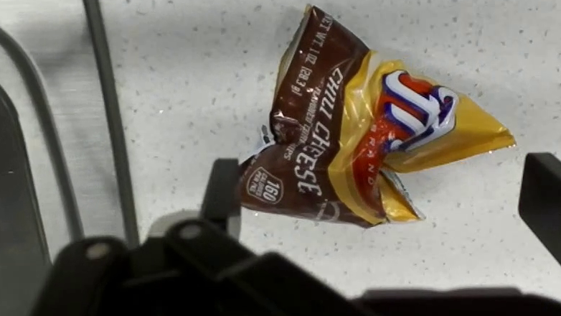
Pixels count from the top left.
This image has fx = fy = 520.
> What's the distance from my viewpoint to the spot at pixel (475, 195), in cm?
~34.5 cm
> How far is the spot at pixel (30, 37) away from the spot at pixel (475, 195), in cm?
~27.7 cm
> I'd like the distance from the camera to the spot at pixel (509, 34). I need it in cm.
~29.4 cm
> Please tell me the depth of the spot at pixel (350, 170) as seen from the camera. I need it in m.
~0.240 m
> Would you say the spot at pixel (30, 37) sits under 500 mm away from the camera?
yes
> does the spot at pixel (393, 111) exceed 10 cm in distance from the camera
yes
